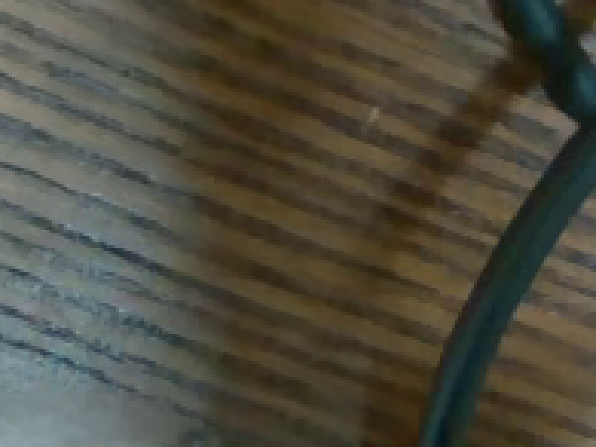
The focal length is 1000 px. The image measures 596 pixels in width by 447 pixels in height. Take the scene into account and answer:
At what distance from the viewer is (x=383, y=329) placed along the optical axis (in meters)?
0.09

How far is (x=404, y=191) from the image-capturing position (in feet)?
0.28

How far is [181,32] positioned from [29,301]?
2.8cm

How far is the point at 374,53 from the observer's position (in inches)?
3.15

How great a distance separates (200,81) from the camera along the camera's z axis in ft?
0.27

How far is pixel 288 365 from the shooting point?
0.301 ft

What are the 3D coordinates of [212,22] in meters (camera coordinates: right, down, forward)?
(-0.007, -0.016, 0.081)

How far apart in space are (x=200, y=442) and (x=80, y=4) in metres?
0.04

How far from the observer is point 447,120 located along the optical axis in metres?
0.08

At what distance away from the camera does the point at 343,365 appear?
91 mm

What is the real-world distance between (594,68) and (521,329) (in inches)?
0.96

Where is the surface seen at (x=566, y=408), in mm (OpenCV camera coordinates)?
(25, 17, 91)

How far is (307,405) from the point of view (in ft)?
0.30

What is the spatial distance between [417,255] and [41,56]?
0.116 feet

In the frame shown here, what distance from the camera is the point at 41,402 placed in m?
0.10

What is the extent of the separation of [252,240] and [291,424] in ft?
0.06

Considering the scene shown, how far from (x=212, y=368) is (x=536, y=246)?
0.03m

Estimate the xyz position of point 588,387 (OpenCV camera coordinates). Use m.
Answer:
(0.027, 0.015, 0.090)
